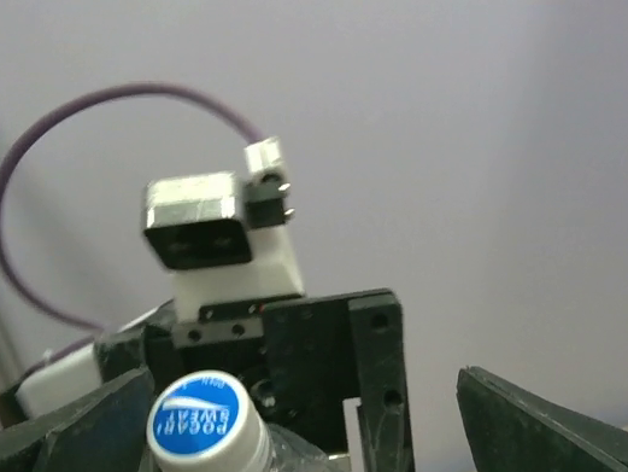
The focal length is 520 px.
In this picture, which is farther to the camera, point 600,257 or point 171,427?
point 600,257

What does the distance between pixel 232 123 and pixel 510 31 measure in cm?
38.6

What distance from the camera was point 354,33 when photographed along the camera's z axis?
0.678 meters

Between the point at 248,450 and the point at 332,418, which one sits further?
the point at 332,418

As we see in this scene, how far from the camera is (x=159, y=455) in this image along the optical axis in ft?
0.431

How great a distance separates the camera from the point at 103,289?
726mm

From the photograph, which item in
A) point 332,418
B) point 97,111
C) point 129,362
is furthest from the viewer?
point 97,111

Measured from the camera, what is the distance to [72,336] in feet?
2.408

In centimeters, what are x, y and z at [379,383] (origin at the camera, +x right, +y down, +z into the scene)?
(2.7, 6.2, 21.7)

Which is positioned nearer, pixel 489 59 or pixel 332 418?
pixel 332 418

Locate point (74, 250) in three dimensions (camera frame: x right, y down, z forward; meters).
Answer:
(-0.326, 0.020, 0.709)

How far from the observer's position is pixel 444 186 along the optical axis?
736 mm

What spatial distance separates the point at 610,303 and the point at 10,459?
886 mm

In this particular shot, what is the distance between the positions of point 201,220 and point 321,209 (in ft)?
1.723

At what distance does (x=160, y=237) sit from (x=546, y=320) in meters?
0.732

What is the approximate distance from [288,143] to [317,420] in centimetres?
50.5

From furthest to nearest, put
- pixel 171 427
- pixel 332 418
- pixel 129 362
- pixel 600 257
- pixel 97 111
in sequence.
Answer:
1. pixel 600 257
2. pixel 97 111
3. pixel 332 418
4. pixel 129 362
5. pixel 171 427

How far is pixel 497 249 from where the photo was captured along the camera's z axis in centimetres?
76.4

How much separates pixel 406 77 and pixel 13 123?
51.0 centimetres

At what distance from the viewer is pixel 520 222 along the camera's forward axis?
0.758 metres

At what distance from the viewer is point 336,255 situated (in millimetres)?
746

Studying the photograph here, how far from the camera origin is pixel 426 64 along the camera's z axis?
2.277ft

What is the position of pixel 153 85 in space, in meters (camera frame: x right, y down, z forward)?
(-0.203, -0.191, 0.668)
